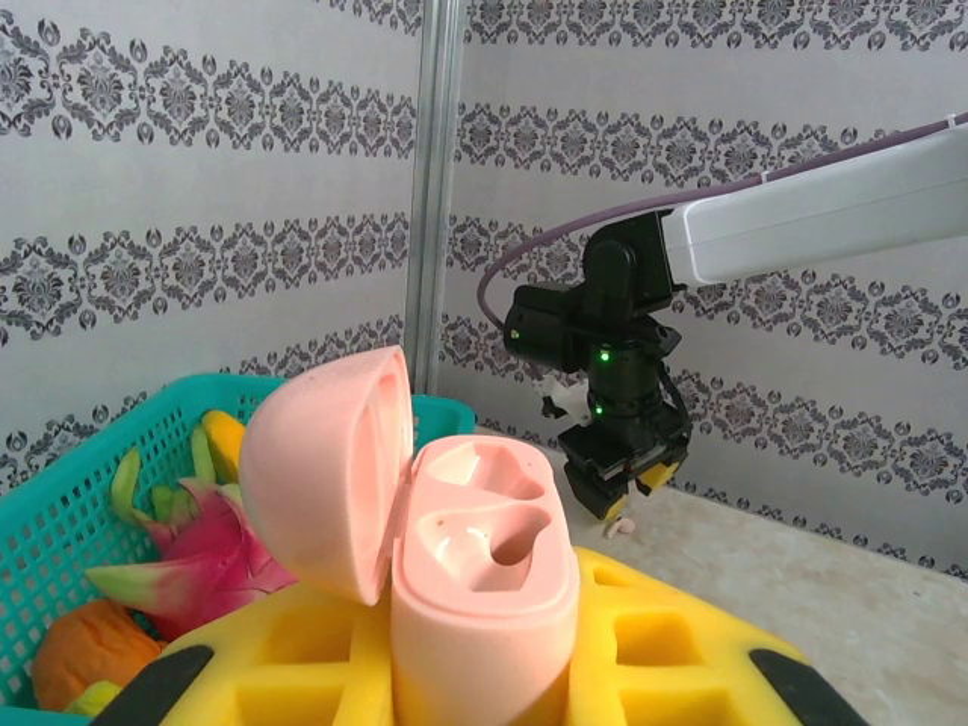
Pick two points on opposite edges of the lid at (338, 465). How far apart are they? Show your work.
Actual size ≈ 2.1 cm
Edge pixels: (242, 445), (400, 479)
Apparent size = √((400 − 242)² + (479 − 445)²) = 162 px
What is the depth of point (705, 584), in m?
0.490
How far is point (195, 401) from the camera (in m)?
0.518
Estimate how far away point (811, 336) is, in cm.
60.7
